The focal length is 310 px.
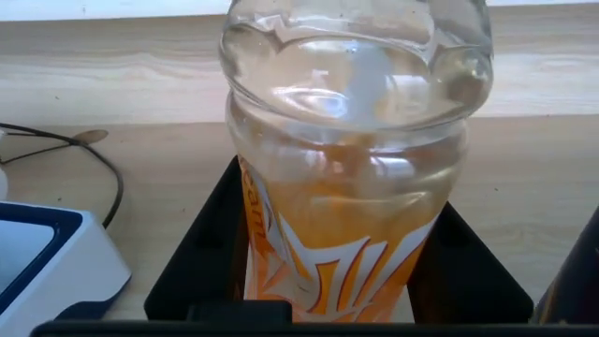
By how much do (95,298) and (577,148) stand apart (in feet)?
1.696

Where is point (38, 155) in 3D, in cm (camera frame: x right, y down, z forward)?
(-33.6, -1.6, 39.0)

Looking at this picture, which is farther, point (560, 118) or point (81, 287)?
point (560, 118)

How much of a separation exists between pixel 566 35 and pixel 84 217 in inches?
21.61

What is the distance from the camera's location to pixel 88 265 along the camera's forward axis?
18.5 centimetres

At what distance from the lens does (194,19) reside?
1.245 feet

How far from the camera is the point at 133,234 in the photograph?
0.273 metres

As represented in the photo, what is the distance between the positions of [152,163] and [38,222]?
18.9 cm

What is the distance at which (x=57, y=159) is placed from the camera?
0.383m

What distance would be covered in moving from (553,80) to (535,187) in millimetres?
204

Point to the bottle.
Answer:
(346, 215)

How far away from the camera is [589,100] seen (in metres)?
0.431

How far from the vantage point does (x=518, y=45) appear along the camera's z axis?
391mm

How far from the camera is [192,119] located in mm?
459

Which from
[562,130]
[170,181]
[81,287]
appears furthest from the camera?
[562,130]

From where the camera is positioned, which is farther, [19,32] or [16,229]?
[19,32]

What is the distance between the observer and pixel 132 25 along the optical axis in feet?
1.275

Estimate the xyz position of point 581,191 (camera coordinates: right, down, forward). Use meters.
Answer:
(0.290, 0.023, 0.308)
